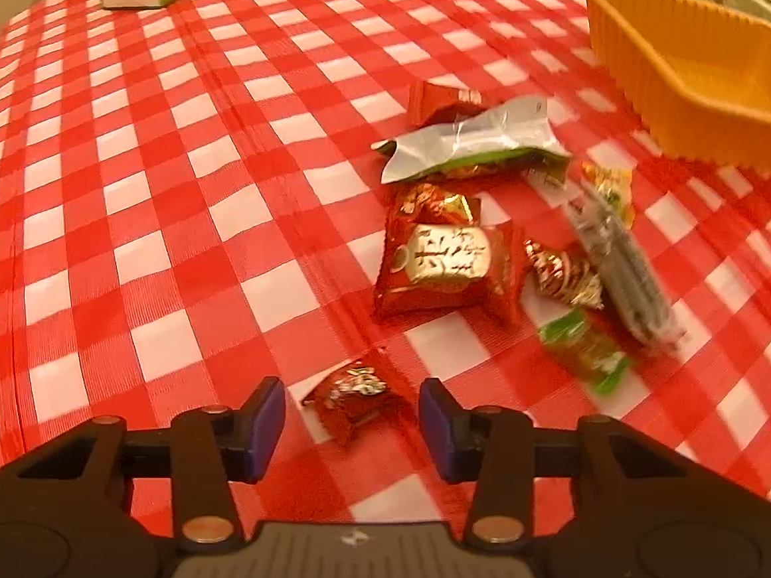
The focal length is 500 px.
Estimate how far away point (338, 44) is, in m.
0.365
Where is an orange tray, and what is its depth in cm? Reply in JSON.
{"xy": [718, 85], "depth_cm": 36.4}
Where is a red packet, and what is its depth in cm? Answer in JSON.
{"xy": [364, 391], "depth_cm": 17.7}
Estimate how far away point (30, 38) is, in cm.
42.9
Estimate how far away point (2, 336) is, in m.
0.206
